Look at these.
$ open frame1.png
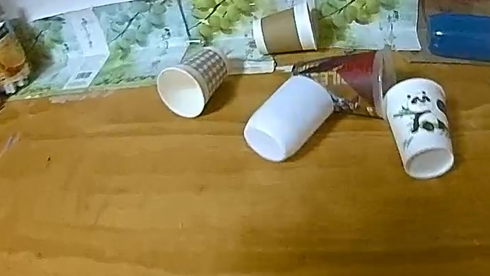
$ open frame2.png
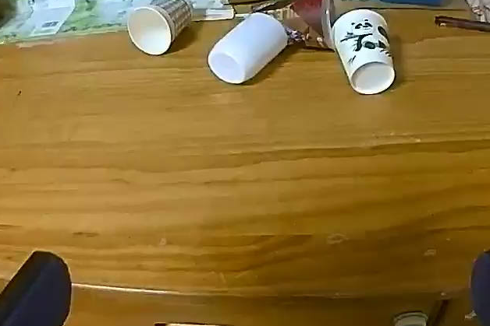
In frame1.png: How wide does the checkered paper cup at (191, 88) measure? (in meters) Close to 0.059 meters.
